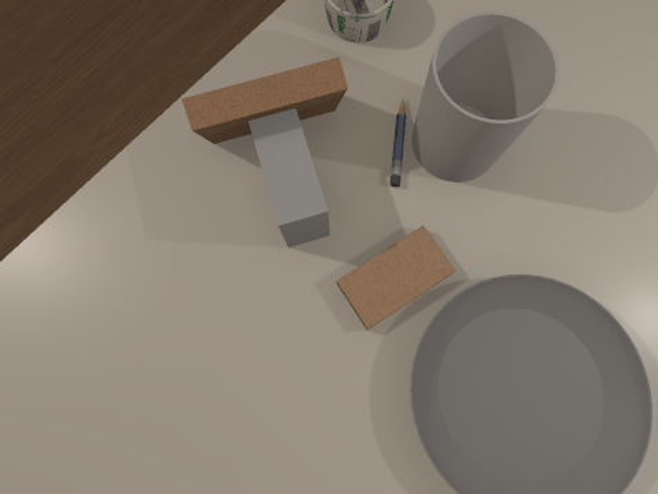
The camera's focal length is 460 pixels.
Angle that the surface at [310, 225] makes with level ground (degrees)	90
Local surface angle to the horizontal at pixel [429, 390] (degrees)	36
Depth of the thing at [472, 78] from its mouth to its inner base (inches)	5
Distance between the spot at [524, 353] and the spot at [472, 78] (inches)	11
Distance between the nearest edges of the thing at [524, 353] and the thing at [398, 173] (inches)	5
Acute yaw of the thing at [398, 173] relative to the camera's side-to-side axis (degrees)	83
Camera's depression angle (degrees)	77
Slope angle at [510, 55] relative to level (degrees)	89
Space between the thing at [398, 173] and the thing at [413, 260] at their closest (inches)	2
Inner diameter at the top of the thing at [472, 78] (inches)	4
